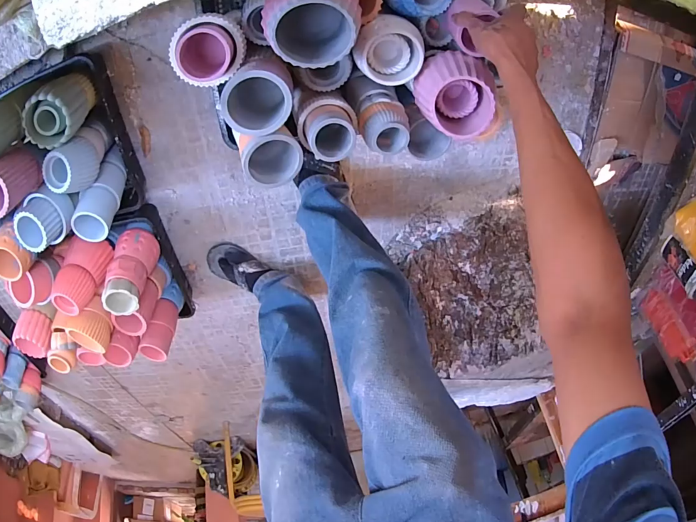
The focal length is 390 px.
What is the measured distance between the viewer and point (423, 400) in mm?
414

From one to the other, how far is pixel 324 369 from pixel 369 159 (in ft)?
1.47

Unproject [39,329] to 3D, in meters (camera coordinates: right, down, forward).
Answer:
(-0.713, 0.154, 0.668)

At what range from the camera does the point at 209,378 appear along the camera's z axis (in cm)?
132.3

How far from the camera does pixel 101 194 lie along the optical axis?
57.4 cm

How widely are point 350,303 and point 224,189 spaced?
41.9cm

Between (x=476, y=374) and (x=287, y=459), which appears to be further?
(x=476, y=374)

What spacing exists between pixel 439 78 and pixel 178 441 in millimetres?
2037

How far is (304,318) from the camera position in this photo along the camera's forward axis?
821mm

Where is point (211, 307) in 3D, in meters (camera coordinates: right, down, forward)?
(-0.398, 0.135, 1.068)

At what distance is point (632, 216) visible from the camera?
106.3cm

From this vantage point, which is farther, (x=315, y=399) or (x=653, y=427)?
(x=315, y=399)

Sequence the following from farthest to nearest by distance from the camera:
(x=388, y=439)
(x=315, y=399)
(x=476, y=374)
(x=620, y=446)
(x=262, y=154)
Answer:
1. (x=476, y=374)
2. (x=315, y=399)
3. (x=262, y=154)
4. (x=388, y=439)
5. (x=620, y=446)

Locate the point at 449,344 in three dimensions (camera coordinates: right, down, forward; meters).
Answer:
(0.227, 0.185, 0.824)

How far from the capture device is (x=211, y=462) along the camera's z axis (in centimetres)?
167.3

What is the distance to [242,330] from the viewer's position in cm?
116.6

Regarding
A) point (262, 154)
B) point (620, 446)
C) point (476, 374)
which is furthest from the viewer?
point (476, 374)

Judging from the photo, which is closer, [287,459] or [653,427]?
[653,427]

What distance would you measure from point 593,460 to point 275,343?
70.5 cm

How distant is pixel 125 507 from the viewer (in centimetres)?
229.0

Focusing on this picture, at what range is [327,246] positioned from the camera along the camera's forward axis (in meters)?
0.66

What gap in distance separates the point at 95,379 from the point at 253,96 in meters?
1.33

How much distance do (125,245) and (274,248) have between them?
0.37m
